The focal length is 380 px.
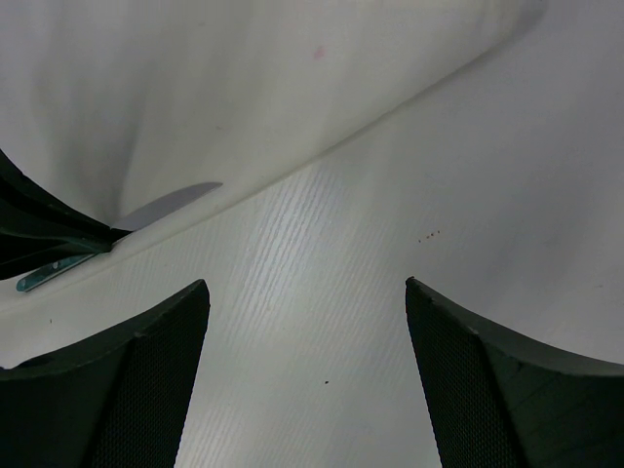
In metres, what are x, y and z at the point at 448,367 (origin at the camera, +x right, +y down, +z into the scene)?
(0.038, 0.036, 0.104)

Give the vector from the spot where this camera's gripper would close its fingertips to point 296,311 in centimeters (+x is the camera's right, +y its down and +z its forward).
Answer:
(-0.7, 3.3, 11.9)

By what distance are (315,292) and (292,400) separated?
0.08 meters

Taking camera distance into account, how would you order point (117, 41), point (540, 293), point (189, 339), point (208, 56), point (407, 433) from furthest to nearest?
point (117, 41), point (208, 56), point (407, 433), point (540, 293), point (189, 339)

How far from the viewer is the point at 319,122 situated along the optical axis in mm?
252

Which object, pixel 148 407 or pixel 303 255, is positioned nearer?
pixel 148 407

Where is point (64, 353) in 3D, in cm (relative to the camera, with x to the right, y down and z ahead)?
(-5.3, 2.6, 8.2)

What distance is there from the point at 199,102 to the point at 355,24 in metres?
0.12

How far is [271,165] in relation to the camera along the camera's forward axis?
0.27 m

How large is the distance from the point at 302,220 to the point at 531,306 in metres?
0.15

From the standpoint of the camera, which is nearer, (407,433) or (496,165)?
(496,165)

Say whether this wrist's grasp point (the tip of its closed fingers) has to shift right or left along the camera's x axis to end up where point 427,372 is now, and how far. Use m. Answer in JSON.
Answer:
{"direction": "right", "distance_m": 0.039}

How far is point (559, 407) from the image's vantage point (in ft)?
0.19

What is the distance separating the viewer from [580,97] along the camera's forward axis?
0.20 meters

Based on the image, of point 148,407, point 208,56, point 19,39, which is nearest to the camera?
point 148,407

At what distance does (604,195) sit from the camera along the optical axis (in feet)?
0.67

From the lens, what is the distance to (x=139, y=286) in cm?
31.3

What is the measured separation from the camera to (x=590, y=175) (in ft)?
0.67

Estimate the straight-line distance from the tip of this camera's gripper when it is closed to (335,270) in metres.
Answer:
0.11

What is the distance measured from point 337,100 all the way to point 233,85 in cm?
7.9

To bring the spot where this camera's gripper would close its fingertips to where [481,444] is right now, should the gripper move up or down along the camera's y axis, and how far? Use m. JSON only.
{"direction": "down", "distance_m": 0.026}

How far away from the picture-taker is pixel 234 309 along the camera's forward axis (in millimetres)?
285

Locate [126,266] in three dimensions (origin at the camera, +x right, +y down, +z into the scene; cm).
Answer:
(-15.3, 2.6, 31.7)

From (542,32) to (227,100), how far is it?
19.9 cm

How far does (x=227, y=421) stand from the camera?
295 millimetres

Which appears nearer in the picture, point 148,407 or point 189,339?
point 148,407

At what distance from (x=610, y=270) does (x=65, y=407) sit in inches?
9.81
